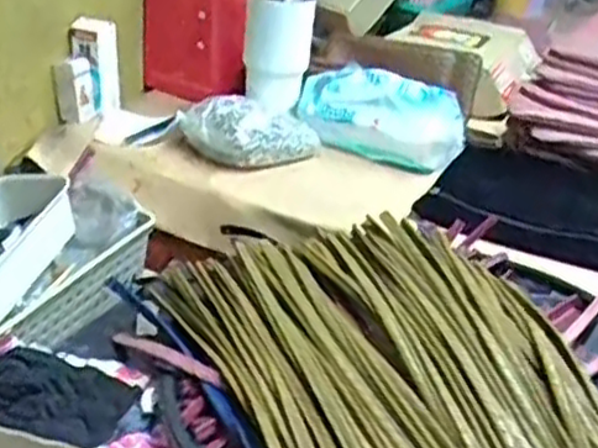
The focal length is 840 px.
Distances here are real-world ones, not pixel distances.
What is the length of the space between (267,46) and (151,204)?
0.28 metres

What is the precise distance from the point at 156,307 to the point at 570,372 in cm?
35.3

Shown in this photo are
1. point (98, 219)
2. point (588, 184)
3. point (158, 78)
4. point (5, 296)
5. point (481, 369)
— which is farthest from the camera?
point (158, 78)

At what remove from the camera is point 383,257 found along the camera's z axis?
728 mm

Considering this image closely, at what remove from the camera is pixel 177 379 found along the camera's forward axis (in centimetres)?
65.6

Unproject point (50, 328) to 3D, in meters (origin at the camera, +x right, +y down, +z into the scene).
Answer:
(-0.209, 0.088, 0.718)

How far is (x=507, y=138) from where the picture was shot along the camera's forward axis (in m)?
1.16

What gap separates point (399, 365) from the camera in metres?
0.61

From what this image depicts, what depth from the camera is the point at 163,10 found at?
1197 millimetres

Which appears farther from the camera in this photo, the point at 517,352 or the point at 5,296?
the point at 5,296

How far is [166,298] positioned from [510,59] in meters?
0.84

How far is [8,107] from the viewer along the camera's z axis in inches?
40.63

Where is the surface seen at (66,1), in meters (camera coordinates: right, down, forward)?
(-0.289, -0.277, 1.069)

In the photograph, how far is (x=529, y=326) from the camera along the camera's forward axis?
0.68 metres

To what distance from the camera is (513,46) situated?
4.531 ft

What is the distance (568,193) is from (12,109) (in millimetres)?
691

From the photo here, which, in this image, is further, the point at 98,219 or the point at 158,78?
the point at 158,78

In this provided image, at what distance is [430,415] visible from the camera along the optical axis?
1.867ft

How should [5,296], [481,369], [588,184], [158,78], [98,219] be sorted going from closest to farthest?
[481,369] → [5,296] → [98,219] → [588,184] → [158,78]

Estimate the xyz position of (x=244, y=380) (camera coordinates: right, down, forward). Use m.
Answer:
(-0.041, 0.118, 0.635)

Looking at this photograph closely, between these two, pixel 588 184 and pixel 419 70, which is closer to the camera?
pixel 588 184

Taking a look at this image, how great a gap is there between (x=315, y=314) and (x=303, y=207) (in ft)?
1.03

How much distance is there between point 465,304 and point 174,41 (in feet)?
2.29
